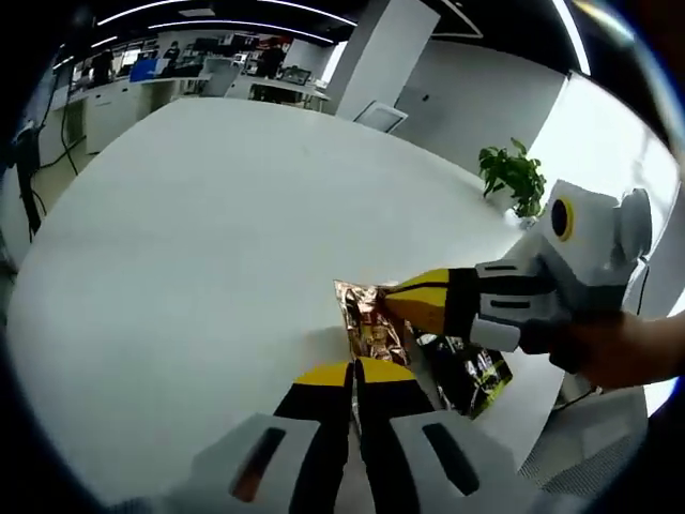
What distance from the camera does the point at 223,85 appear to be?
1.200 m

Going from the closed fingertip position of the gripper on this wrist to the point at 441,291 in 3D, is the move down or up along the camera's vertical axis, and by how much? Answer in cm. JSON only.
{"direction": "up", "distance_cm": 2.7}

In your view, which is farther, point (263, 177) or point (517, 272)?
point (263, 177)

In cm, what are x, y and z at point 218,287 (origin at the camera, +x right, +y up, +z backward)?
(-10.0, -2.4, -15.5)

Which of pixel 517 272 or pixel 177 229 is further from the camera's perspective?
pixel 177 229

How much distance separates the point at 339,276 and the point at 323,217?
0.091 meters

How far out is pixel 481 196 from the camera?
2.817 ft

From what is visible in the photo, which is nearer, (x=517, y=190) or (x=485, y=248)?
(x=485, y=248)

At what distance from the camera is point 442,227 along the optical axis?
391 millimetres

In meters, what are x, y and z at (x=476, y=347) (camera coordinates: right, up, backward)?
(0.138, -0.098, -0.200)

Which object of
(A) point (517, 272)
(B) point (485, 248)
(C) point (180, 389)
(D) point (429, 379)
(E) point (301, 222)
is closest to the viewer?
(C) point (180, 389)

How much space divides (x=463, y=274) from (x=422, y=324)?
0.168 ft

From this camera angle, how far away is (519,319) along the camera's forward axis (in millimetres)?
95

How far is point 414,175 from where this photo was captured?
23.38 inches

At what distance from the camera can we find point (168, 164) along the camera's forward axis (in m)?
0.235

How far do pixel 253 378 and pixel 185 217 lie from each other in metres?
0.171

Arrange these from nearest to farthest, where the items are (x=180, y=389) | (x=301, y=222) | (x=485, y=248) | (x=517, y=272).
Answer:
(x=180, y=389) → (x=517, y=272) → (x=301, y=222) → (x=485, y=248)

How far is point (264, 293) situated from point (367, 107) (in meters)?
1.127

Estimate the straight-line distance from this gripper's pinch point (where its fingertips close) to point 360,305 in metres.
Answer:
0.035

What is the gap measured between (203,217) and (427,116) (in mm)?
3439

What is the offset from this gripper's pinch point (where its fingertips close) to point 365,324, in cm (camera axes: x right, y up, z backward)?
(1.4, 0.5, -2.1)

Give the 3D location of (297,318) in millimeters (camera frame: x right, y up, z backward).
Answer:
(-38, -47, -164)

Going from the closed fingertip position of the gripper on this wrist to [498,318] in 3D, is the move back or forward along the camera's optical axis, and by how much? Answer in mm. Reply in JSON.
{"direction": "back", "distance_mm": 21}

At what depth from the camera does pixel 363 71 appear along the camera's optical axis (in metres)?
2.003

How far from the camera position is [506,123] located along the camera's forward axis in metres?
1.788

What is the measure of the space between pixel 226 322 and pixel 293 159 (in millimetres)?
322

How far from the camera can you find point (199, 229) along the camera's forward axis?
0.604 ft
